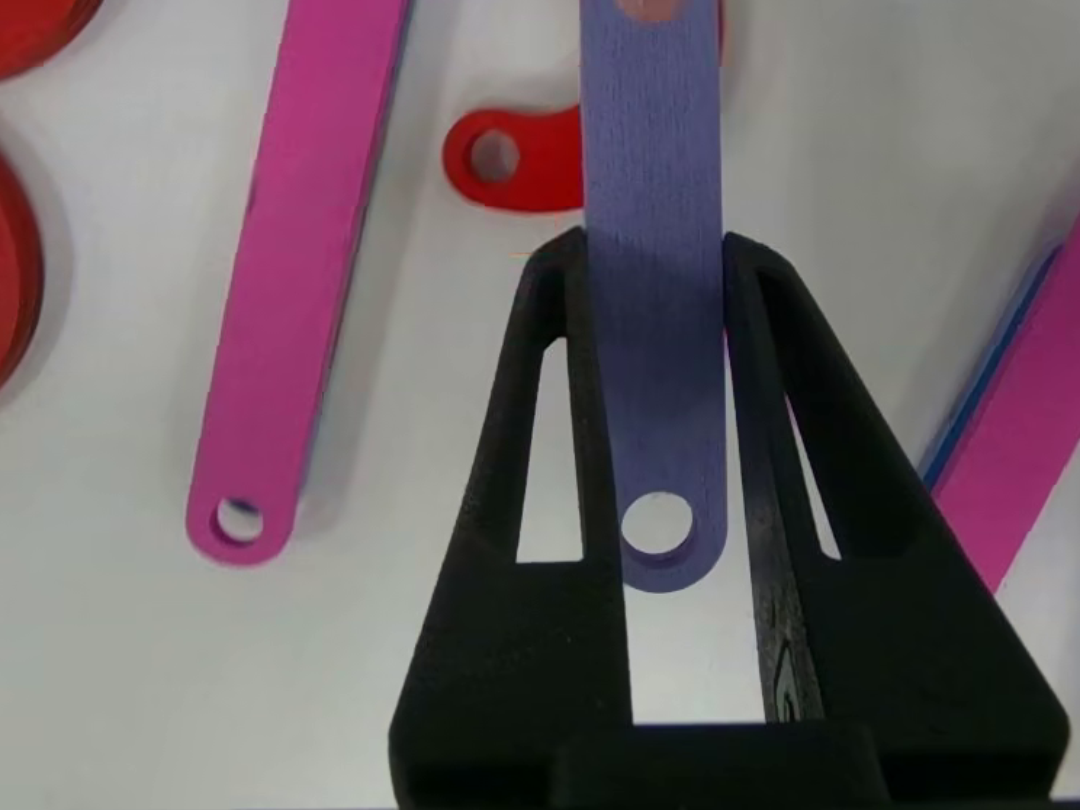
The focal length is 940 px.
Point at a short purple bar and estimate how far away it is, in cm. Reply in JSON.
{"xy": [652, 225], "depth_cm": 12.7}
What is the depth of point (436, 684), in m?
0.070
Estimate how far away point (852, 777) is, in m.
0.058
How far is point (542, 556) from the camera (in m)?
0.188
